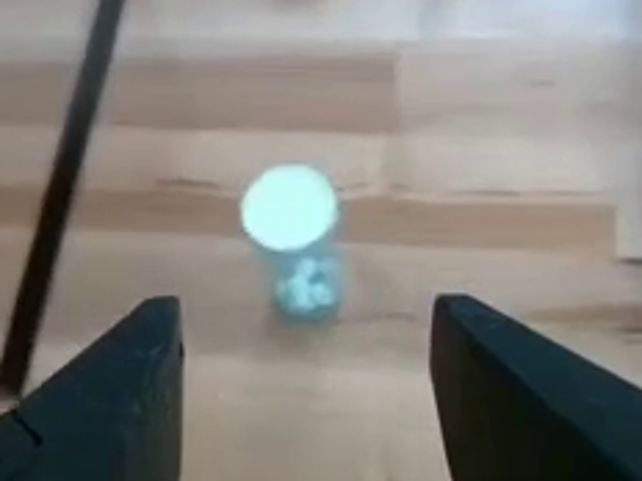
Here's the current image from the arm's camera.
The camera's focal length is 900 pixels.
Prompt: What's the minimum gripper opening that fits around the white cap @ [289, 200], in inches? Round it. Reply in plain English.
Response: To fit around the white cap @ [289, 200], the fingers should spread 1in.

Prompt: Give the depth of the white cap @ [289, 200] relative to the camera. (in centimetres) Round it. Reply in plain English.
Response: From the viewpoint of this photo, the white cap @ [289, 200] is 25cm away.

